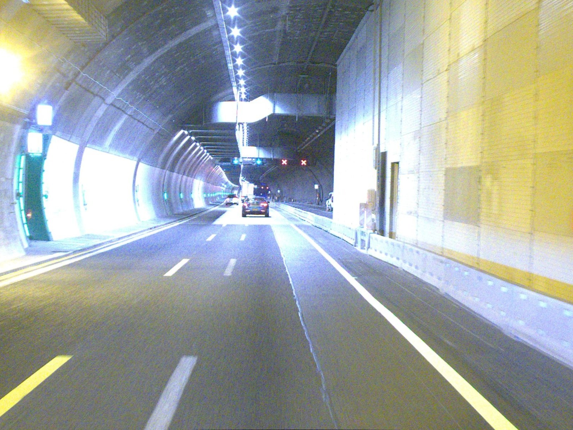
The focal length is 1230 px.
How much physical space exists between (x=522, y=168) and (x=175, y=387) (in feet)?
30.7

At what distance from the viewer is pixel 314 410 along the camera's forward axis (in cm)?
876

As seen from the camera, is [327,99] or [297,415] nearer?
[297,415]

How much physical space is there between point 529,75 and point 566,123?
2337 millimetres

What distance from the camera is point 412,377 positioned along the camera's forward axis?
34.2ft

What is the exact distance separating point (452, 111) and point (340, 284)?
18.5ft

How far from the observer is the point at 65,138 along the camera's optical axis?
118 ft

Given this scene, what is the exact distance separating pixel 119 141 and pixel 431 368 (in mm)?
37150

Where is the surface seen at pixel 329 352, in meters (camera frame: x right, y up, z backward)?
(0.42, -1.34, -12.07)

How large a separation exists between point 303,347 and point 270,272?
1222cm

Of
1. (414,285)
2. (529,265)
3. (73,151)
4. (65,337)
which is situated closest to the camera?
(65,337)

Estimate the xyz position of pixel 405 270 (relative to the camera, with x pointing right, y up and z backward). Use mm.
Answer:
(2477, -1135, -25447)

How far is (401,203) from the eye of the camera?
114 feet

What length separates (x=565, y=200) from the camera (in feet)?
49.5

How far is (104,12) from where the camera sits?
2627cm

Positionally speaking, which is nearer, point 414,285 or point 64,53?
point 414,285

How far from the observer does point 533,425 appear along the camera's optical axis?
8369 millimetres

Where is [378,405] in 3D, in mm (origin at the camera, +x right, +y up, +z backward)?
(670, -1381, -8945)

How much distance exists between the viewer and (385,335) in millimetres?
13637

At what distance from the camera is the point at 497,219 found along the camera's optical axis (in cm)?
1966

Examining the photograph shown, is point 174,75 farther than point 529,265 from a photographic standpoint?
Yes

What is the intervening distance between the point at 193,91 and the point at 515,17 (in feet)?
127

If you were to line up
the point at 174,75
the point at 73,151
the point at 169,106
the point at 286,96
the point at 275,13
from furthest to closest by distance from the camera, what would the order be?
the point at 286,96 → the point at 169,106 → the point at 174,75 → the point at 275,13 → the point at 73,151
